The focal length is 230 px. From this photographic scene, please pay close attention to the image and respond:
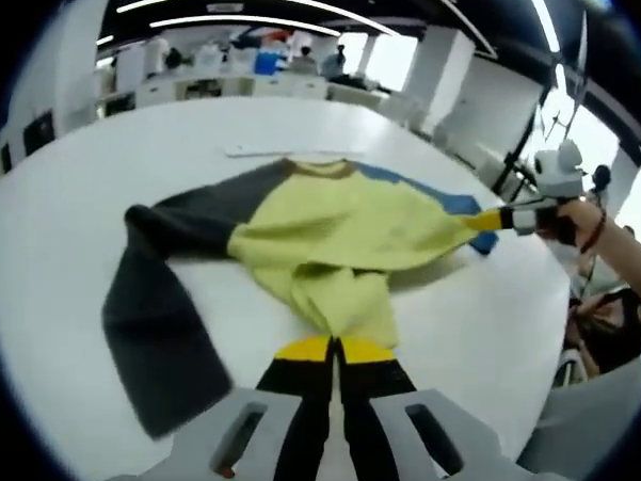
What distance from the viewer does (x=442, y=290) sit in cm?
22.5

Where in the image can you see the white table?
(78, 204)

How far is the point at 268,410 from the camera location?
54 millimetres

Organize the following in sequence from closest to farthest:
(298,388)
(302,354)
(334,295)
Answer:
(298,388)
(302,354)
(334,295)

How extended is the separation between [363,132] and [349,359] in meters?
0.65

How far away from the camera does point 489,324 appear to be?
7.79 inches

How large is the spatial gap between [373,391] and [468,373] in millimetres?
166

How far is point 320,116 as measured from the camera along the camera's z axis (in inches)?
25.41

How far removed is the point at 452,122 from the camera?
3.52 meters

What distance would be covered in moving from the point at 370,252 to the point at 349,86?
265.0 centimetres

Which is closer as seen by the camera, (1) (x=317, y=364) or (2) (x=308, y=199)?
(1) (x=317, y=364)

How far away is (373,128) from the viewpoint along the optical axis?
2.276ft

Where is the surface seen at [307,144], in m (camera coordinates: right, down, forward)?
(-0.028, -0.199, 0.441)

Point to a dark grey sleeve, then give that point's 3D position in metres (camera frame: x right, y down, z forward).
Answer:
(159, 321), at (-0.124, 0.061, 0.133)

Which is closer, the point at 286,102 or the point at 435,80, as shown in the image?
the point at 286,102

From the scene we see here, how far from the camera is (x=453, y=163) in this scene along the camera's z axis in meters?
0.66

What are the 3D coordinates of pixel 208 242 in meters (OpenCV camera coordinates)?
(-0.107, 0.002, 0.198)

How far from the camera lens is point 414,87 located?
10.948 ft

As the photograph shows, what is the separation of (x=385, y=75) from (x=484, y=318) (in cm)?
579.1
